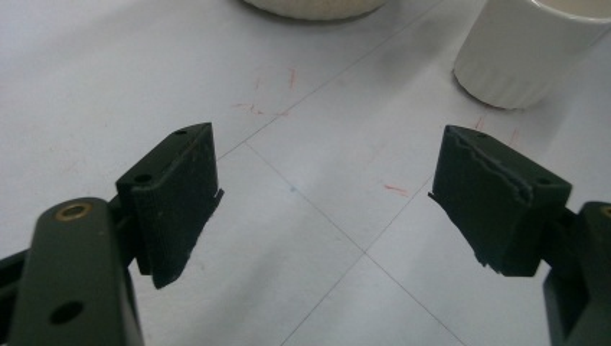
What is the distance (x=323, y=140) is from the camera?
0.19 metres

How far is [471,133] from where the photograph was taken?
9.8 cm

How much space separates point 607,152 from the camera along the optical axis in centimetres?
20.0

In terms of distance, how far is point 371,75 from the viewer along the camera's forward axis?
22.2 centimetres

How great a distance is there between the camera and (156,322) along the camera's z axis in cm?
13.3

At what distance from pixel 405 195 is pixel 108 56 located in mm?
215

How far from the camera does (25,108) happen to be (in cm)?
18.5

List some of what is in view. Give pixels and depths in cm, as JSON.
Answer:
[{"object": "cup", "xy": [523, 55], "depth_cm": 17.6}]

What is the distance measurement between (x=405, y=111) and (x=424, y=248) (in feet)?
0.30

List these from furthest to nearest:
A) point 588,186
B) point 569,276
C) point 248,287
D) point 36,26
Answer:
point 36,26
point 588,186
point 248,287
point 569,276

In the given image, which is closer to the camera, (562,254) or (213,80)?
(562,254)

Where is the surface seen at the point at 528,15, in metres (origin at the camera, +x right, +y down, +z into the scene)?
(0.115, -0.082, 0.161)

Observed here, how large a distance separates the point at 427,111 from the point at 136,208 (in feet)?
0.62

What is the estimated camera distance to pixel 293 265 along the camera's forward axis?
0.15 meters

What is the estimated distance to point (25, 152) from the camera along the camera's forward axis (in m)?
0.17

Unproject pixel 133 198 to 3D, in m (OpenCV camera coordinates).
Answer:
(-0.040, 0.006, 0.072)

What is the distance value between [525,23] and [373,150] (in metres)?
0.10

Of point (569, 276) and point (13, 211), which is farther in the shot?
point (13, 211)
